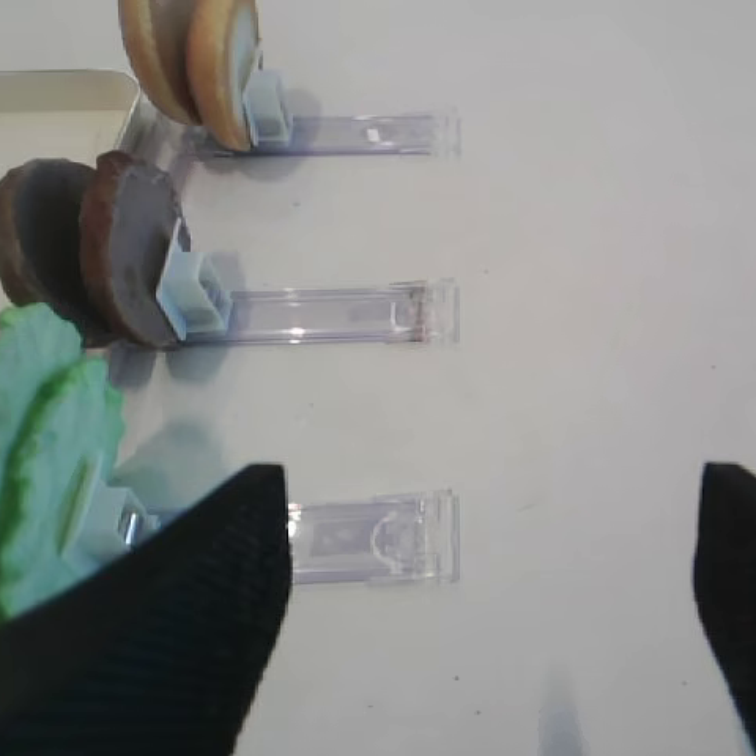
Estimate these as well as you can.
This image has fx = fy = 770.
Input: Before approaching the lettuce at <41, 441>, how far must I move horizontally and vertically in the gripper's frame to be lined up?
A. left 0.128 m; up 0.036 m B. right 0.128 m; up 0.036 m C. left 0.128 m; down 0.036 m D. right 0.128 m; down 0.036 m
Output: C
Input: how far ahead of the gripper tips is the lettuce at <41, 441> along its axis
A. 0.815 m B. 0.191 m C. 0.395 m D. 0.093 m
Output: D
